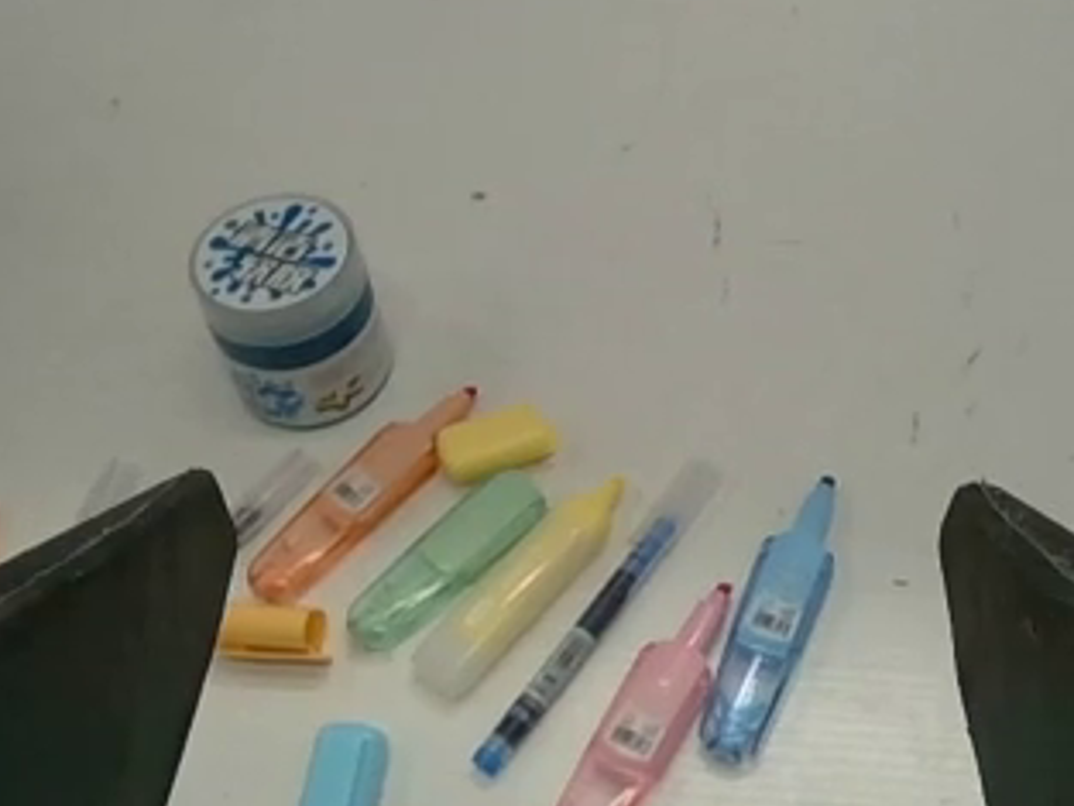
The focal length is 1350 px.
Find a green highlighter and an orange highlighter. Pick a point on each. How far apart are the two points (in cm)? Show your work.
Green highlighter: pixel (488, 523), depth: about 49.5 cm
Orange highlighter: pixel (399, 461), depth: about 51.4 cm
Offset in the image plane: about 4.2 cm
Depth offset = 51.4 - 49.5 = 1.9 cm
Straight-line distance = sqrt(offset in the image plane^2 + depth offset^2) = sqrt(4.2^2 + 1.9^2) = 4.6 cm
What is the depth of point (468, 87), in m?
0.67
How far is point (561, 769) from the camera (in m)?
0.45
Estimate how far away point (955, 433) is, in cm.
52.2
